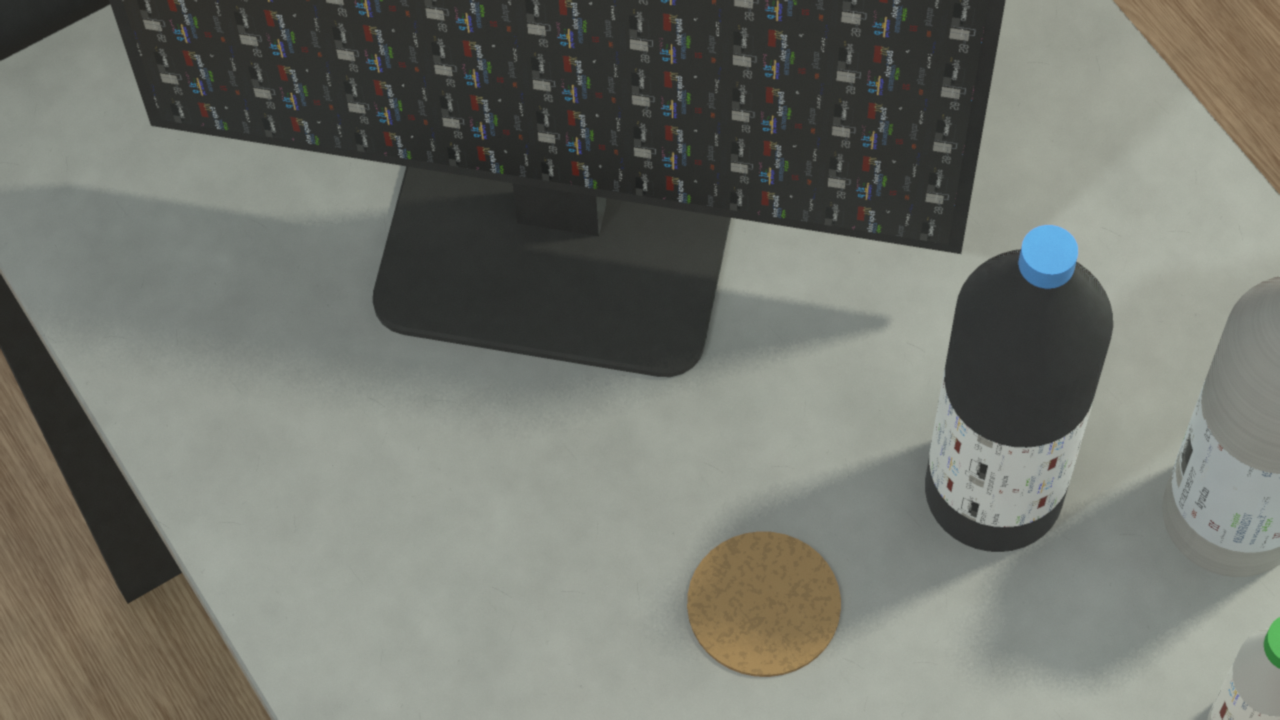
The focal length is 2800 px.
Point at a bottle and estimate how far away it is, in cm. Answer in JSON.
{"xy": [1017, 392], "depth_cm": 155.0}
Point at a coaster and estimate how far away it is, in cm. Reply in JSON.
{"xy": [764, 604], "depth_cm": 173.3}
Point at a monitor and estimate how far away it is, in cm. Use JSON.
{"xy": [592, 142], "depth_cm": 171.8}
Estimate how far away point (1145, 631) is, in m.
1.724
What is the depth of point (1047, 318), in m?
1.515
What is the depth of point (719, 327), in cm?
182.4
